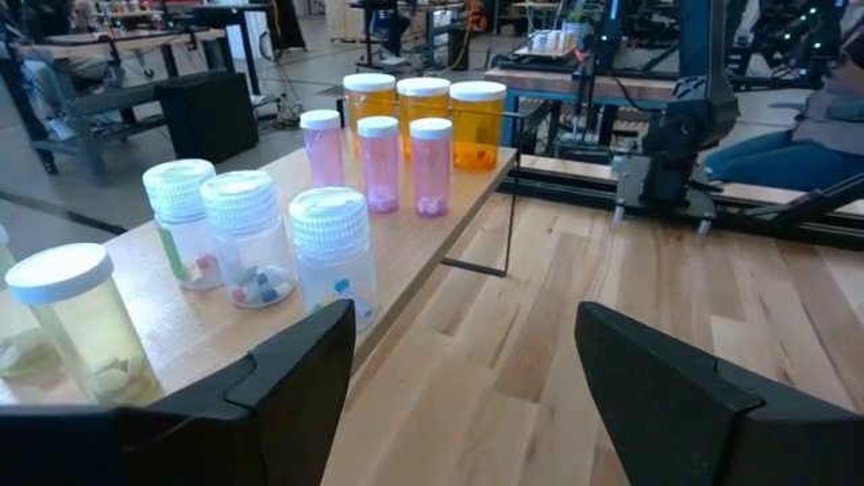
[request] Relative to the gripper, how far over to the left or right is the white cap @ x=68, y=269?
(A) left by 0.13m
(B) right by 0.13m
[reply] A
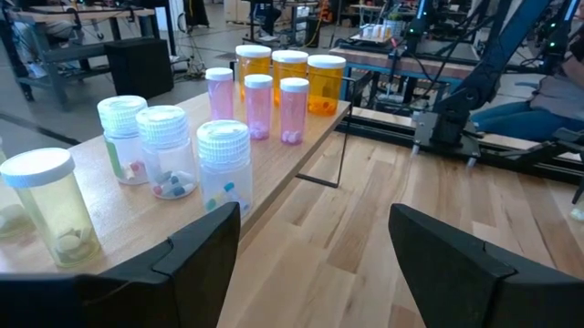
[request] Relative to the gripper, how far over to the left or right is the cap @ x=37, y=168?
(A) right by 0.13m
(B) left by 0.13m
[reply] B
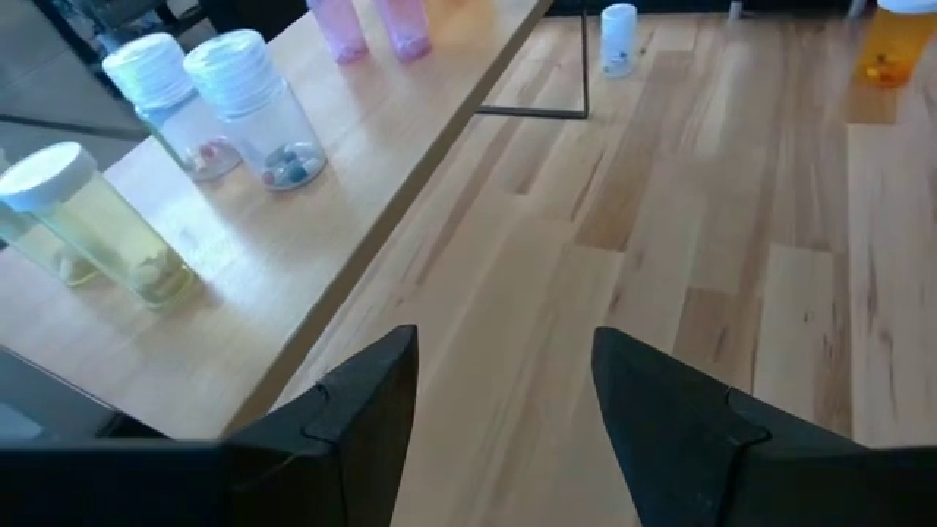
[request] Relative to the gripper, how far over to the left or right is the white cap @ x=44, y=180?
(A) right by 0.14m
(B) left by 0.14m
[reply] B
